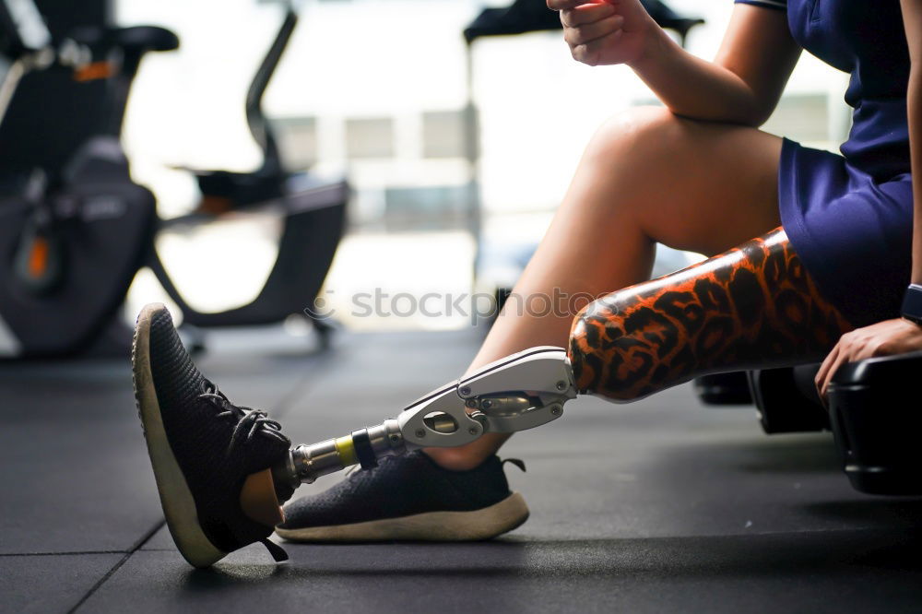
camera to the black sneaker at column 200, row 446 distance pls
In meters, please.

approx. 1.33 meters

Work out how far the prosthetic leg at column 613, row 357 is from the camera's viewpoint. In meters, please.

approx. 1.30 meters

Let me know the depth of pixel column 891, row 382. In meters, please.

approx. 1.20 meters

